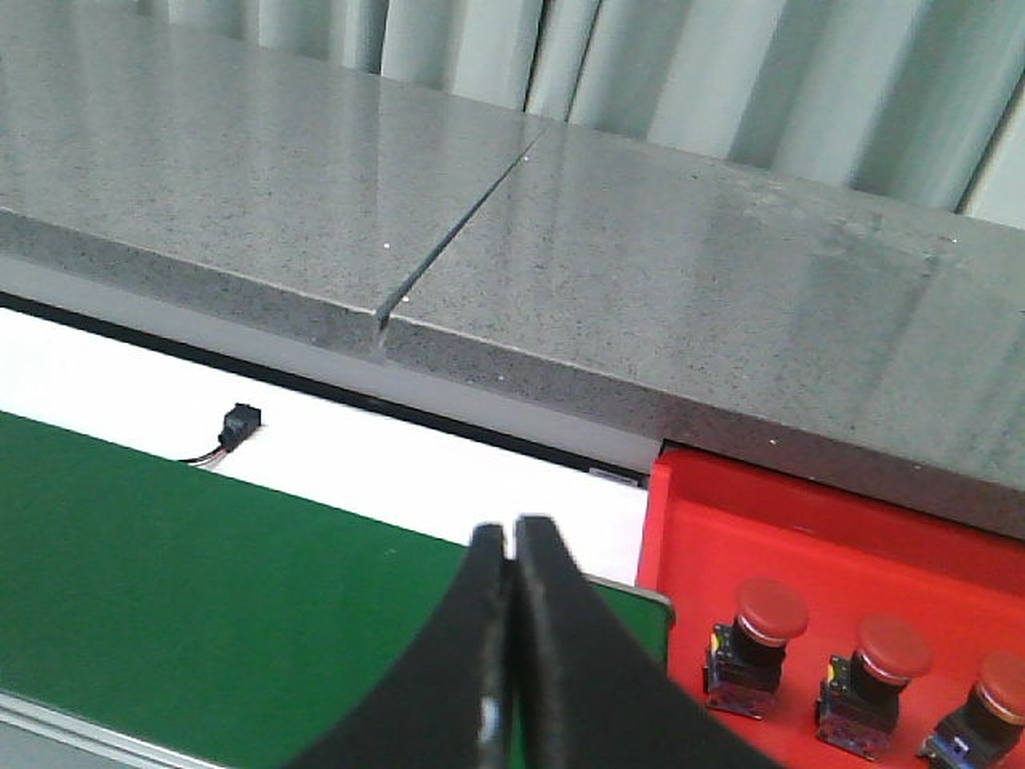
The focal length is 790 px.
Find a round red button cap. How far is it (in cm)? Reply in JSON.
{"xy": [891, 644], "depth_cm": 40.8}
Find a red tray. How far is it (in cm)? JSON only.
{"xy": [727, 521], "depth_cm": 58.3}
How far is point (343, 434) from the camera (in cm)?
60.0
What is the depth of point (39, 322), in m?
0.655
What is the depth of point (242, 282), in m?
0.582
